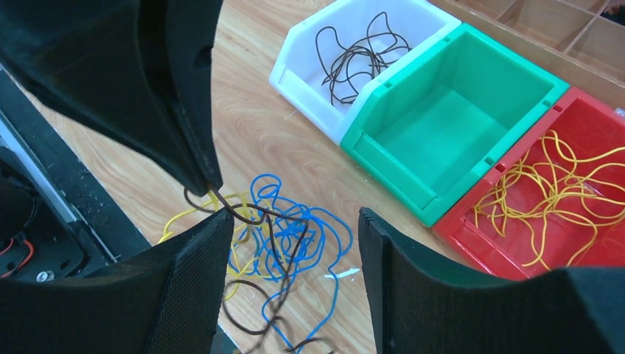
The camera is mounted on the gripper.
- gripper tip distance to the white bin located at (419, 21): 318 millimetres
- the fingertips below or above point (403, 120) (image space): below
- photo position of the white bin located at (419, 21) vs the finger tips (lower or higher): higher
